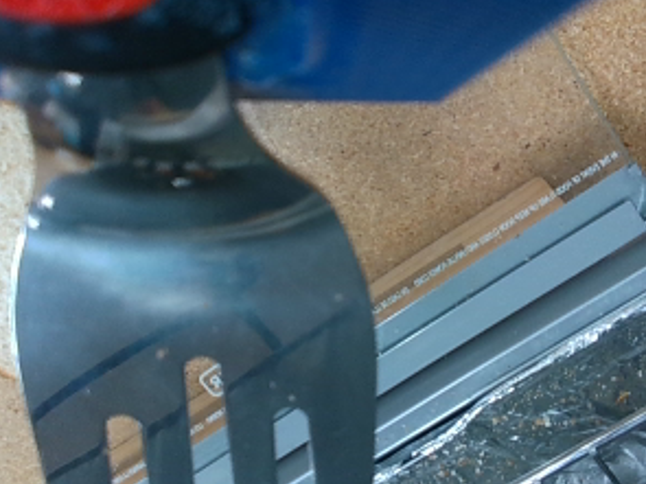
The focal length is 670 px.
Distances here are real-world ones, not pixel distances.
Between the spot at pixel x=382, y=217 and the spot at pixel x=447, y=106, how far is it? 0.056m
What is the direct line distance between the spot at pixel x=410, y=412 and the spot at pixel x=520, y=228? 0.076m
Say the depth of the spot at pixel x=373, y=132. 0.279m
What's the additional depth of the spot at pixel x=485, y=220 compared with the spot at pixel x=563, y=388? 0.044m
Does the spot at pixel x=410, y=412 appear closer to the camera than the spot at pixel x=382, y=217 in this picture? Yes
